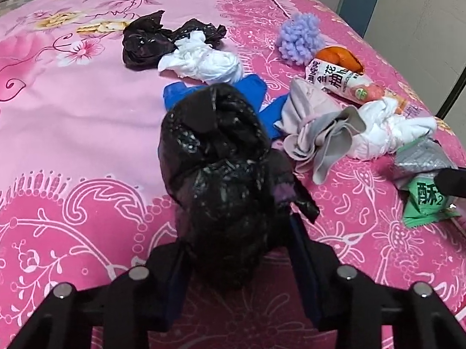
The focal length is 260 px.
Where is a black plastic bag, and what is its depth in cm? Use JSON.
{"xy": [235, 188], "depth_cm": 8.7}
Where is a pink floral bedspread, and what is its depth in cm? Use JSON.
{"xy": [31, 183], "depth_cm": 12.6}
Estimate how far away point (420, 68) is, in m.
0.96
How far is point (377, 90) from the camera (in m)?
0.23
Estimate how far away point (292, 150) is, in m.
0.16
